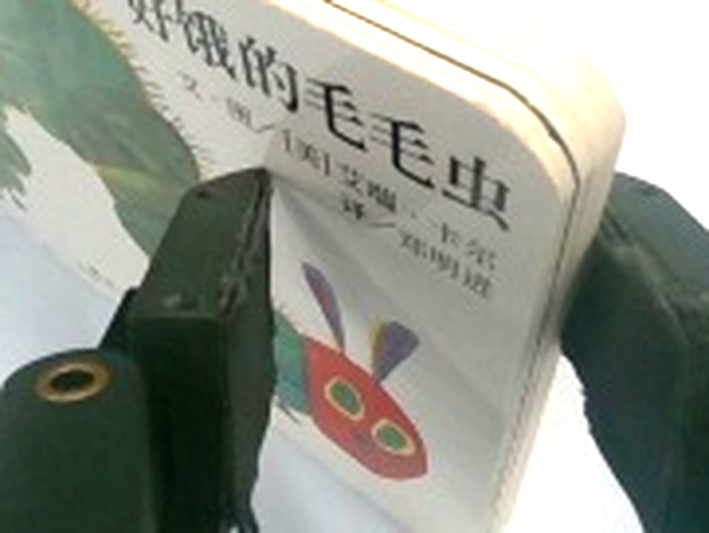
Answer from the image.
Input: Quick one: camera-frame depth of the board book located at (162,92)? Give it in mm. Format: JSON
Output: {"estimate_mm": 96}
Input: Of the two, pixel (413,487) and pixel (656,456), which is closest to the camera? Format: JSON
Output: {"estimate": "pixel (656,456)"}
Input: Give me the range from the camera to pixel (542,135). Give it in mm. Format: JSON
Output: {"estimate_mm": 66}
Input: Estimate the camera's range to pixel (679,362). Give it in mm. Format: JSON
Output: {"estimate_mm": 73}
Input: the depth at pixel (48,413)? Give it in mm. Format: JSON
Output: {"estimate_mm": 66}
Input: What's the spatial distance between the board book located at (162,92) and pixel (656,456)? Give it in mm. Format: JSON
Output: {"estimate_mm": 64}
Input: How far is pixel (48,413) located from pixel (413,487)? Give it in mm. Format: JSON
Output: {"estimate_mm": 95}
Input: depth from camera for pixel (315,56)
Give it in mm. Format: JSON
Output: {"estimate_mm": 73}
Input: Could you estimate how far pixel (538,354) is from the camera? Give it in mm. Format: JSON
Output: {"estimate_mm": 91}
